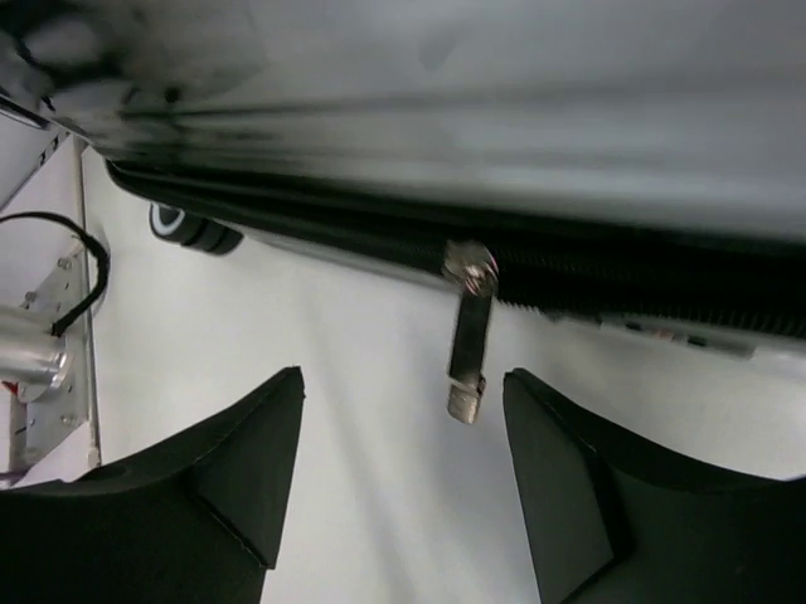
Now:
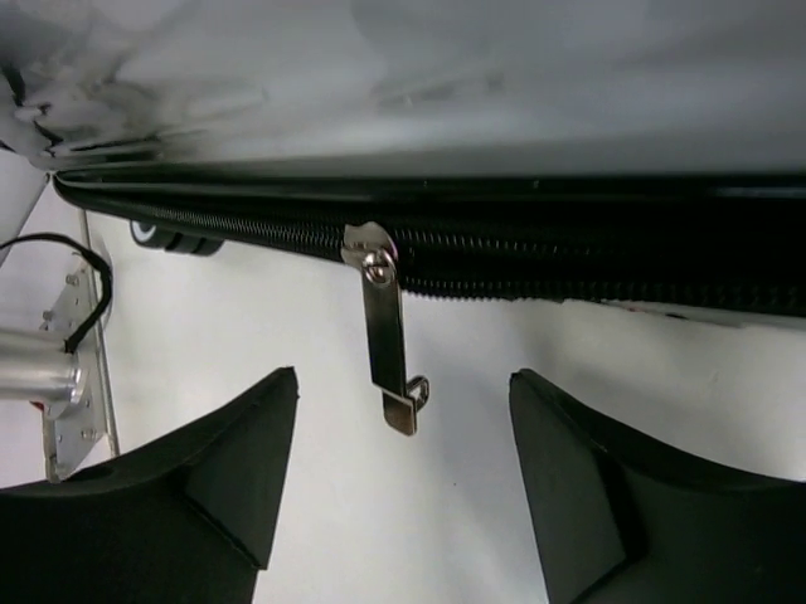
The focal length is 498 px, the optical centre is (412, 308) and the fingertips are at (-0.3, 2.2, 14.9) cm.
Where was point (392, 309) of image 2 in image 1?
[484, 315]
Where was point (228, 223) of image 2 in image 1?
[318, 228]
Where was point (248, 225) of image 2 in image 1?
[342, 232]
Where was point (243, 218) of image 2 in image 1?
[338, 226]
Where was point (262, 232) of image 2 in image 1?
[356, 239]
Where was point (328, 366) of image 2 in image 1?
[327, 370]
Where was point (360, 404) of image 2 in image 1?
[357, 407]
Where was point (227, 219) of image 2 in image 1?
[318, 225]
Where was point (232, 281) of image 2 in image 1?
[237, 282]
